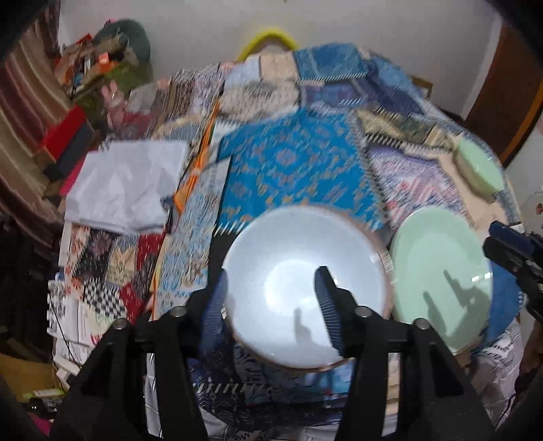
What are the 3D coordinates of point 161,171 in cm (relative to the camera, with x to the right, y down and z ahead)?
(-28.2, -12.2, 46.9)

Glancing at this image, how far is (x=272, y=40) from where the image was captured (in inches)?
40.55

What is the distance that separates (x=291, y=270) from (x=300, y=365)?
95mm

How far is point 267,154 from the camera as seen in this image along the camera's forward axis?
0.969ft

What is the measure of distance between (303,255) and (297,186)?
0.106m

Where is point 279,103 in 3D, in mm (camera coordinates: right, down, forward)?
(20, -307, 493)

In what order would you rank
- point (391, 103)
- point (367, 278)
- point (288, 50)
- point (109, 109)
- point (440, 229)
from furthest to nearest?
point (288, 50) > point (109, 109) > point (391, 103) > point (440, 229) > point (367, 278)

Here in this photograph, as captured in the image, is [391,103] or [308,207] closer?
[308,207]

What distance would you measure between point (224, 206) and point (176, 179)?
0.285 m

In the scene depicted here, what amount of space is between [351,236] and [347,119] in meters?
0.255

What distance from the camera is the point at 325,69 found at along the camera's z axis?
57.5cm

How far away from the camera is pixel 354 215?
245mm

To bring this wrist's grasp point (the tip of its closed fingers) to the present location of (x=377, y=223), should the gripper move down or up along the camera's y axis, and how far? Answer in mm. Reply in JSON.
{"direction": "up", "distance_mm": 30}

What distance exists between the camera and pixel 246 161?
11.14 inches

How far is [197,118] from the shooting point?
607 millimetres

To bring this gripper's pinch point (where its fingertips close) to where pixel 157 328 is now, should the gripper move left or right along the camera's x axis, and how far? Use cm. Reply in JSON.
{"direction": "left", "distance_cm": 4.6}

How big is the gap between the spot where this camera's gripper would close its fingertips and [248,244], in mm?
54

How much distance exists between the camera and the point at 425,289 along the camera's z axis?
0.582 feet

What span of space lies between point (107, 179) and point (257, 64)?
646 mm

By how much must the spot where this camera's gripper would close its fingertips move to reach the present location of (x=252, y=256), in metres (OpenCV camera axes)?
(-0.017, -0.002, 0.051)

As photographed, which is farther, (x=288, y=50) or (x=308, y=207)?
(x=288, y=50)

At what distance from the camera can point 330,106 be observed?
0.376 meters

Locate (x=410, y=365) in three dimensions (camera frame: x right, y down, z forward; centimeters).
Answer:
(5.0, 5.3, 4.9)

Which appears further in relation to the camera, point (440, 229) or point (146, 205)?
point (146, 205)

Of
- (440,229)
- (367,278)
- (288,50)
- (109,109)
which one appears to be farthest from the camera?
(288,50)

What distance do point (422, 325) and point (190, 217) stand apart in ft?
0.981

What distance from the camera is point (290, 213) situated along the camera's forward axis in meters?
0.194
